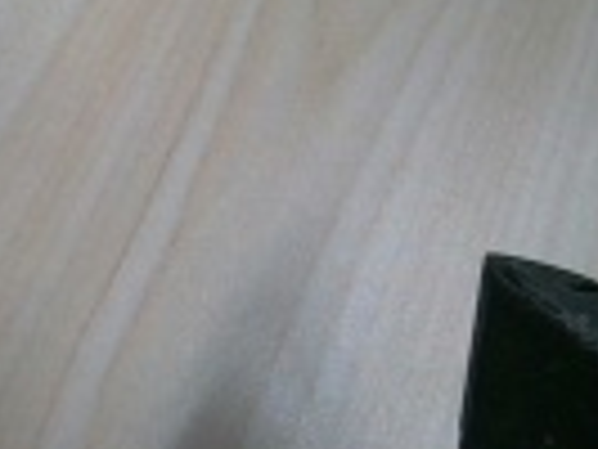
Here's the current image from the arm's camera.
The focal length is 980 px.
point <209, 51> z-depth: 15 cm.
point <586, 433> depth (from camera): 8 cm.
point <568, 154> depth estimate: 17 cm.
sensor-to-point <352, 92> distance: 16 cm.
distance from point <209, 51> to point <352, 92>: 2 cm.
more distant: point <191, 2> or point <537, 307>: Point <191, 2>.
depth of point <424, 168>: 15 cm.
